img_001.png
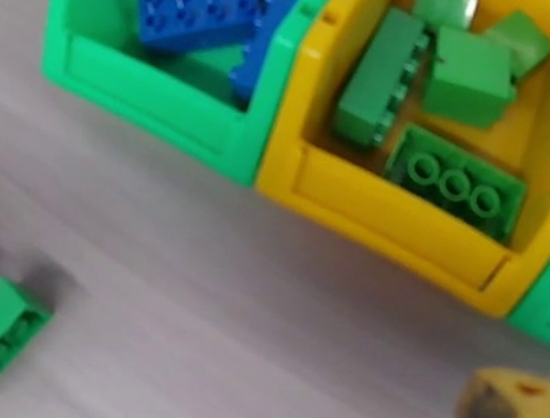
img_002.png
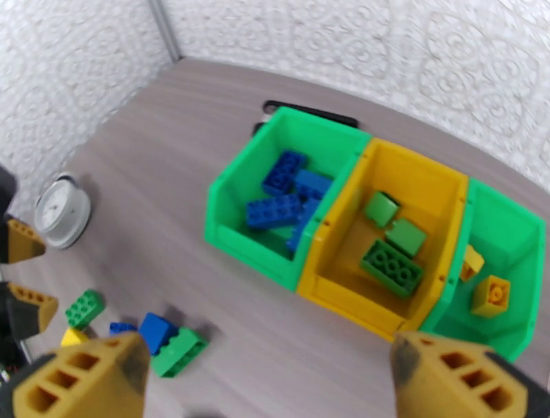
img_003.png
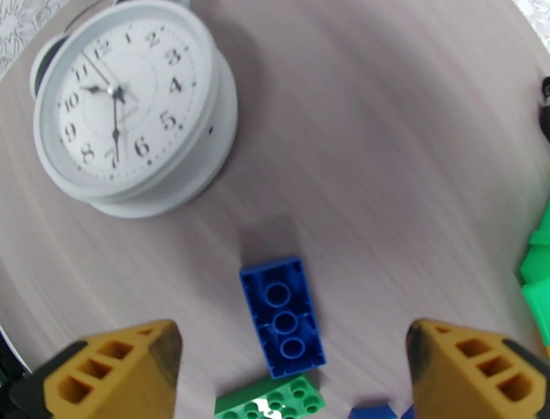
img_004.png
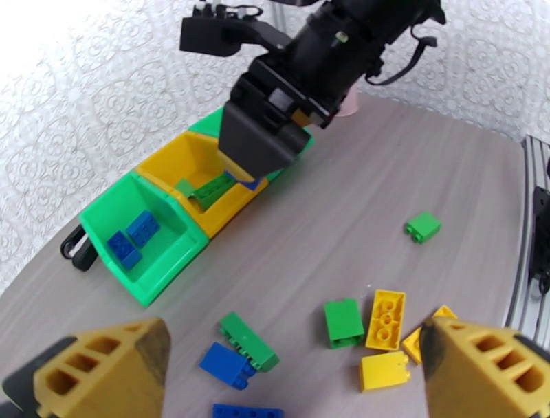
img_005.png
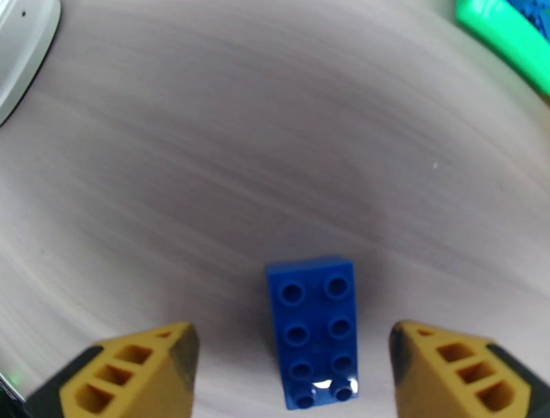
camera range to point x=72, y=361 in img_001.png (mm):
237
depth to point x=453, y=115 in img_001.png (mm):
260
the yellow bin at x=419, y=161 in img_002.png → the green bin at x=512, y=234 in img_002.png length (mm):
153
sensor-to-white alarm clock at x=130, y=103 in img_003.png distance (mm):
109
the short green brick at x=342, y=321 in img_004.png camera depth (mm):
248
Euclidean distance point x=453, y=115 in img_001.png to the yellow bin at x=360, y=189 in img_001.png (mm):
81
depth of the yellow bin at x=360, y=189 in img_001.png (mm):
214
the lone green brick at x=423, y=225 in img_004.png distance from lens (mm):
333
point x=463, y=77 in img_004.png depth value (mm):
525
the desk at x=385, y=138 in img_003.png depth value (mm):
173
